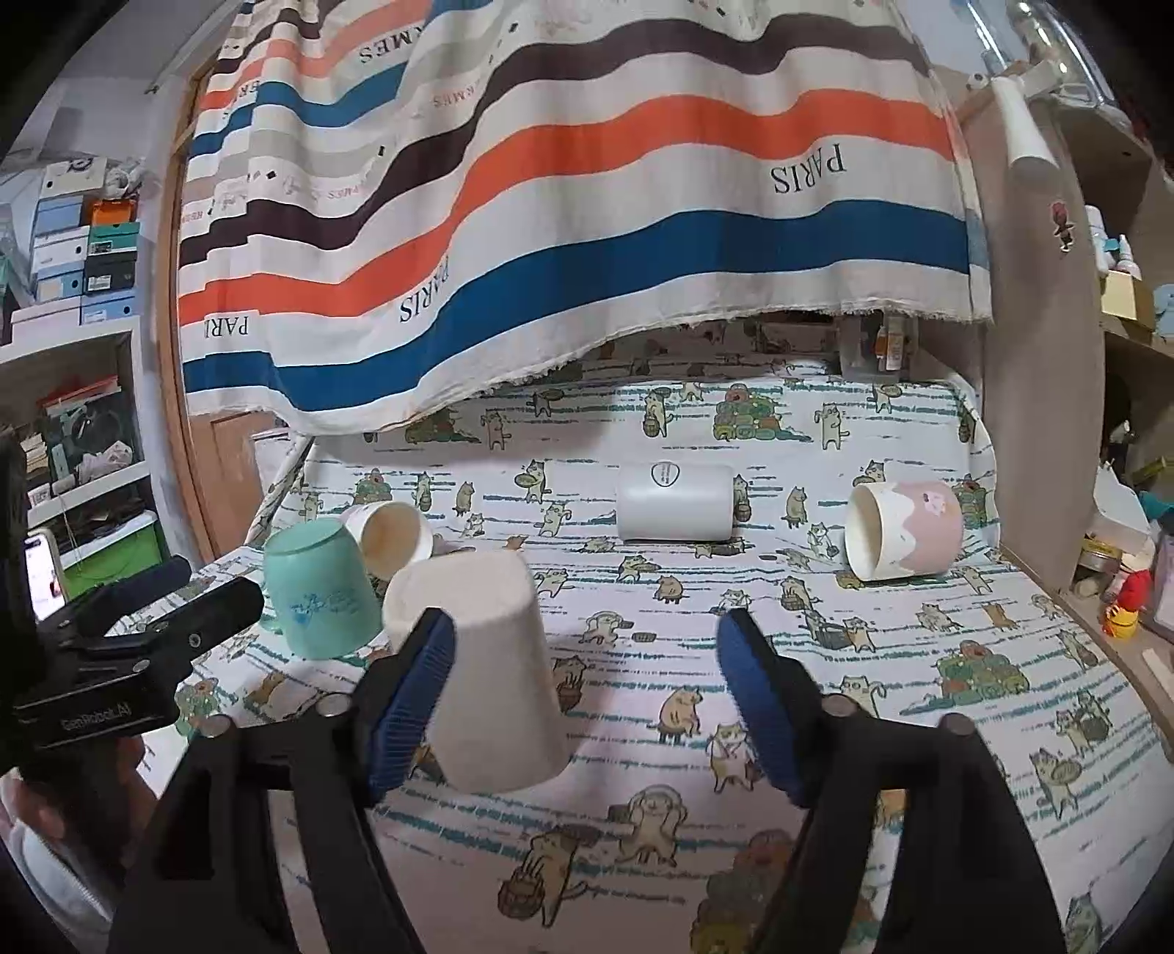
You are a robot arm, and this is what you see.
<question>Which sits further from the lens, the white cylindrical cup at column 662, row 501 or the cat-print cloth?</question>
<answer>The white cylindrical cup</answer>
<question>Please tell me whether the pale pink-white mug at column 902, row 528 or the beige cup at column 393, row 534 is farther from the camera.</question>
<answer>The beige cup</answer>
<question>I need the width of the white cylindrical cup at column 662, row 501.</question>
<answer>Approximately 7.4 cm</answer>
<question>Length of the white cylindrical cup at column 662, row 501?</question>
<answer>Approximately 11.0 cm</answer>
